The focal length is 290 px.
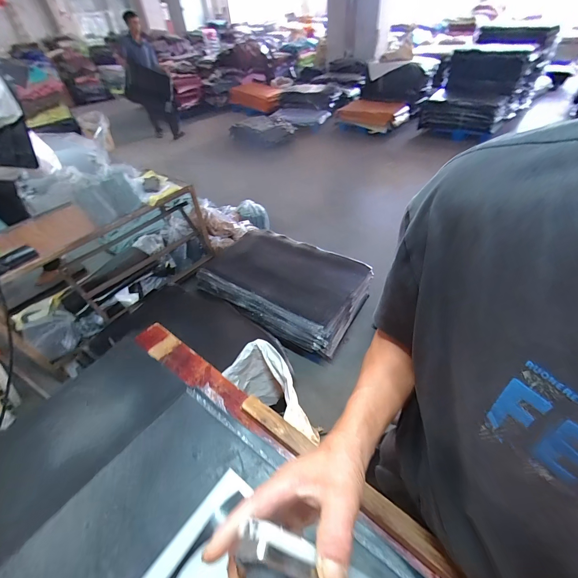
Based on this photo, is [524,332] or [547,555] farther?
[547,555]

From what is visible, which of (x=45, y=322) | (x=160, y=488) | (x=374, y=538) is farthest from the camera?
(x=45, y=322)

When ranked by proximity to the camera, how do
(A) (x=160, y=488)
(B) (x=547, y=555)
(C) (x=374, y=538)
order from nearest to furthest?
1. (B) (x=547, y=555)
2. (C) (x=374, y=538)
3. (A) (x=160, y=488)

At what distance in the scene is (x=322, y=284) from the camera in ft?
5.366

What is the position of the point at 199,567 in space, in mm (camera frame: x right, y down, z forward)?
(-121, 375, 395)

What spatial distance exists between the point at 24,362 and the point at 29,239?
2.231 ft

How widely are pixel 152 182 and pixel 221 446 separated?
1.892m

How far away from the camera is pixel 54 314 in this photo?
5.913ft

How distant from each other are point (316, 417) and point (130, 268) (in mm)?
1484

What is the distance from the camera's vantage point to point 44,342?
1746 mm

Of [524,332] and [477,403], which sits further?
[477,403]

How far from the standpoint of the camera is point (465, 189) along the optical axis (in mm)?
211

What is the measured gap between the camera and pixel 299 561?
8.66 inches

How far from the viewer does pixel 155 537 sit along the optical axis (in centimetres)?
44.2

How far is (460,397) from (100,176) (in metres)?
1.972

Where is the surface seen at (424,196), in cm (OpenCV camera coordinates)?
(11.3, -7.7, 24.4)

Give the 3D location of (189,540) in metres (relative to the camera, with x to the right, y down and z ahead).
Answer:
(-0.144, 0.361, 0.421)

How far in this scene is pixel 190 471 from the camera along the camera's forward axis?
510mm

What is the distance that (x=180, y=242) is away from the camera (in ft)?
6.711

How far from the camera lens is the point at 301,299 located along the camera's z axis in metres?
1.547

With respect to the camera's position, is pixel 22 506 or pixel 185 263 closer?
pixel 22 506

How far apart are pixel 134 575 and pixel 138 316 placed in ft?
5.451

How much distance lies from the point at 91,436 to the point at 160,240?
1692 millimetres
